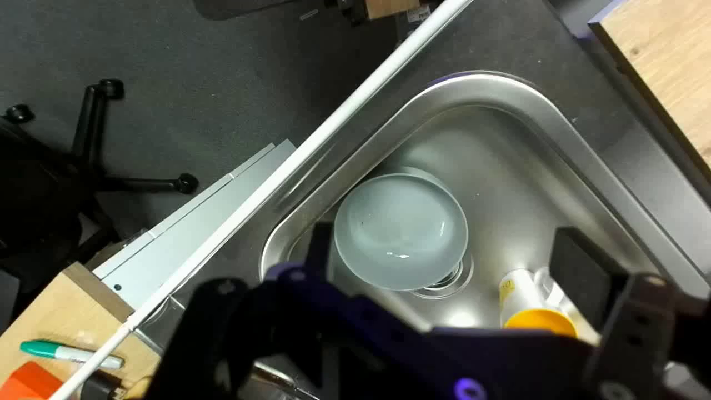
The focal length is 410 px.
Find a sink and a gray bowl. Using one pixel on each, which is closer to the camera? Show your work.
Sink: pixel (500, 158), depth ≈ 55.2 cm
Gray bowl: pixel (401, 234), depth ≈ 61.1 cm
Depths: 55.2 < 61.1
Answer: sink
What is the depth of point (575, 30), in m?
0.37
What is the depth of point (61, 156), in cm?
113.4
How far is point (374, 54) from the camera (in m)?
1.22
